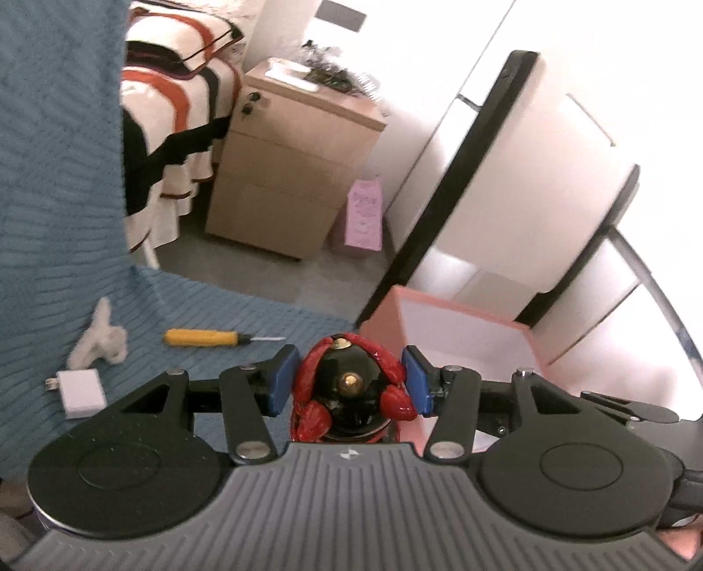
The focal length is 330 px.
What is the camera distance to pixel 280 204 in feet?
3.179

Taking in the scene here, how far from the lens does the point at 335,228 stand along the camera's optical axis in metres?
1.268

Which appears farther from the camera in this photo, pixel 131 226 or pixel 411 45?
pixel 411 45

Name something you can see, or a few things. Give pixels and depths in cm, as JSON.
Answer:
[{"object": "spare white charger", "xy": [81, 391], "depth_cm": 24.5}, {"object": "black-and-red ornament", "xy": [352, 391], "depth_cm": 12.9}, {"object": "yellow screwdriver", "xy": [207, 338], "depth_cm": 38.2}, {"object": "white plush toy", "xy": [99, 345], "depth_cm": 28.7}, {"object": "blue quilted cover", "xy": [66, 246], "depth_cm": 23.7}]

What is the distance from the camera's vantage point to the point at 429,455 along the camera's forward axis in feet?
0.198

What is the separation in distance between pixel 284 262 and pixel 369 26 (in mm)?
913

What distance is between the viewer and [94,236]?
28.7 cm

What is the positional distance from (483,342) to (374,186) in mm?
906

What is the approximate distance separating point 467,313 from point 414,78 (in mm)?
997

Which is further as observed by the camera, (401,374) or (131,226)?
(131,226)

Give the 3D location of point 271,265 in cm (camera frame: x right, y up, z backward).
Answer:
(-26.6, 4.5, -110.0)

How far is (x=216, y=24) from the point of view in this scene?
0.683 metres

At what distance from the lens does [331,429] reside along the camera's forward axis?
0.424 feet

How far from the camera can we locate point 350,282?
4.000 feet

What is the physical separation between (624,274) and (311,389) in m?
0.565

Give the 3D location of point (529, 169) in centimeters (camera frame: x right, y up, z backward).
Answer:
(23.9, 14.6, -38.1)

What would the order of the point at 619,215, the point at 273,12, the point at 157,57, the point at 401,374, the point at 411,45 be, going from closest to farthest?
the point at 401,374
the point at 619,215
the point at 157,57
the point at 273,12
the point at 411,45

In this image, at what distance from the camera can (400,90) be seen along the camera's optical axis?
111.3 cm
